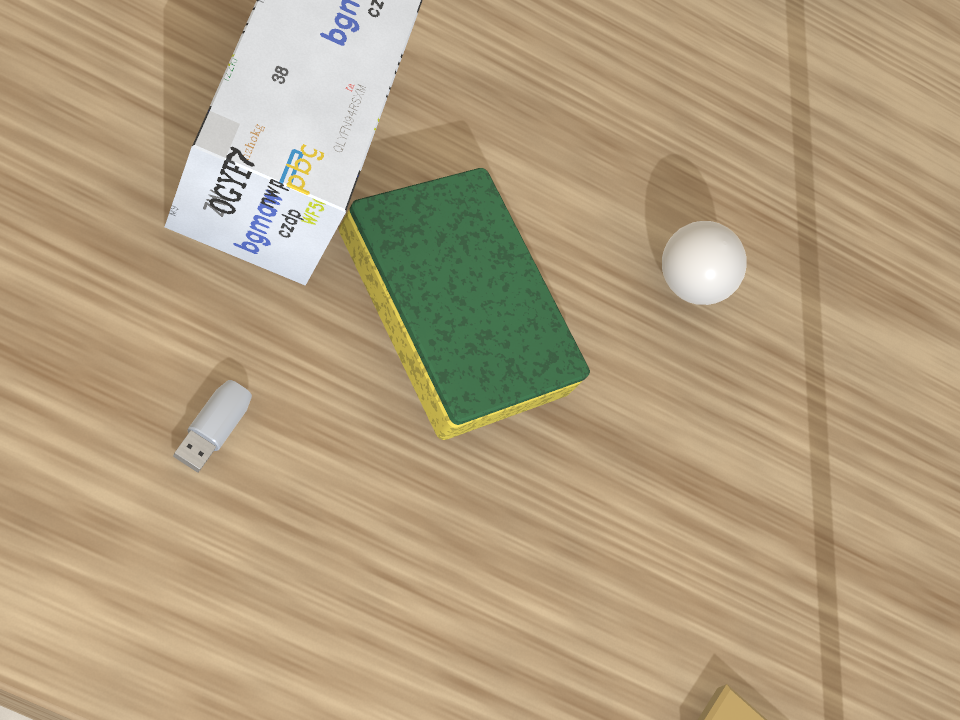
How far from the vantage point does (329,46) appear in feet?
1.961

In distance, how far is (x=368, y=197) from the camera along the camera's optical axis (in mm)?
624

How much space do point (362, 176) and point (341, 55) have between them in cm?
7.3

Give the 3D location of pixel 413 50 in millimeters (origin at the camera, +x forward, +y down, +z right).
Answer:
(698, -151, -32)

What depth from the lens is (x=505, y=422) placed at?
0.631 m

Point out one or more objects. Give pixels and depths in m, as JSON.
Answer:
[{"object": "ball", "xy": [704, 262], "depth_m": 0.662}, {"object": "box", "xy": [291, 129], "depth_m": 0.574}]

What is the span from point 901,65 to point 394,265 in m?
0.368

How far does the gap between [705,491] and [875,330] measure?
0.145 m

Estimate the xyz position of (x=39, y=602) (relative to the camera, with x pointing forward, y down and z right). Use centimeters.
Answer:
(53.0, 8.9, -16.2)

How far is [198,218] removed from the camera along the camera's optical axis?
59.8 cm

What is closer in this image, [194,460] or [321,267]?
[194,460]

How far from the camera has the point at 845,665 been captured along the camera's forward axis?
0.642m

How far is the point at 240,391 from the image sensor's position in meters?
0.582

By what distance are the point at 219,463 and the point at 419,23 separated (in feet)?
0.839

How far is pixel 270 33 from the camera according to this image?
1.935 ft

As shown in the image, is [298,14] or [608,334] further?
[608,334]

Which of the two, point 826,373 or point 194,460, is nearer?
point 194,460

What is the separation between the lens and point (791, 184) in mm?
751
